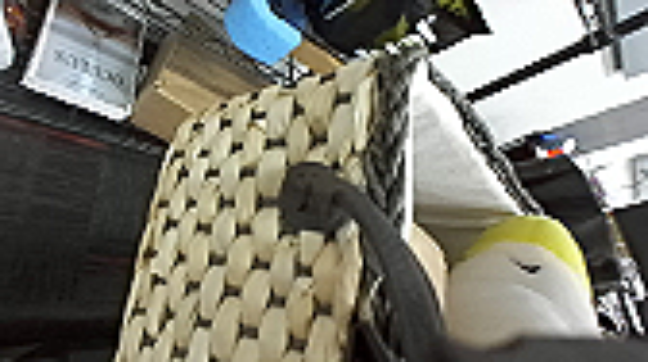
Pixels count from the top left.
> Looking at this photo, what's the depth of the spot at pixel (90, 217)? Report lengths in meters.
0.814
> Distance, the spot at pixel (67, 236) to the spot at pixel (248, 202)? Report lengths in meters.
0.792
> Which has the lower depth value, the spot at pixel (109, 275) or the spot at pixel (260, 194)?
spot at pixel (260, 194)
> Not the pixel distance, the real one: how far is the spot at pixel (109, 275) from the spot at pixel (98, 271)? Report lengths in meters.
0.025
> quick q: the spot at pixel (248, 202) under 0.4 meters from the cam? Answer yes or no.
yes
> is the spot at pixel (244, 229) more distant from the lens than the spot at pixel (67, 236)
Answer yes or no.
no
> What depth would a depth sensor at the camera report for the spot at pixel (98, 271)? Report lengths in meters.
0.785
